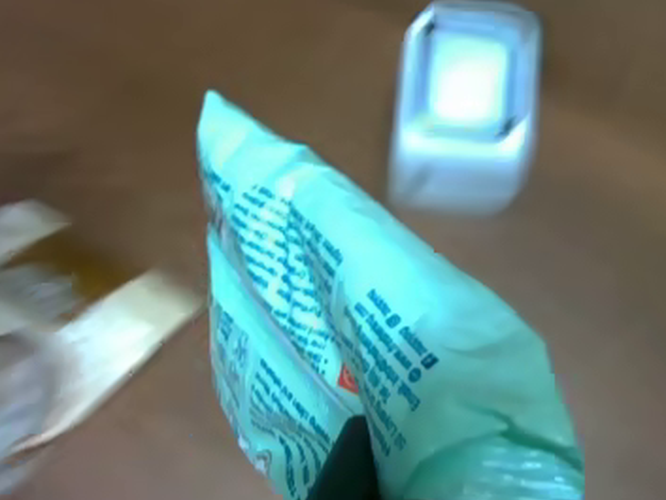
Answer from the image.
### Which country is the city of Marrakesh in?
Marrakesh is in Morocco.

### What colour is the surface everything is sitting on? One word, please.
Brown

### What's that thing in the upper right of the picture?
A silvery, block-shaped object with a shiny top

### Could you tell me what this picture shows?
A crumpled turquoise packet with dark blue printing is close to the camera, with a blurry silvery block-shaped object and a pale, partly see-through item on a brown surface behind it.

### What's the z-distance of point x=582, y=297 from the camera? (in centimeters) Round it. Answer in a sentence.
In camera coordinates, point x=582, y=297 has a depth of 43 cm.

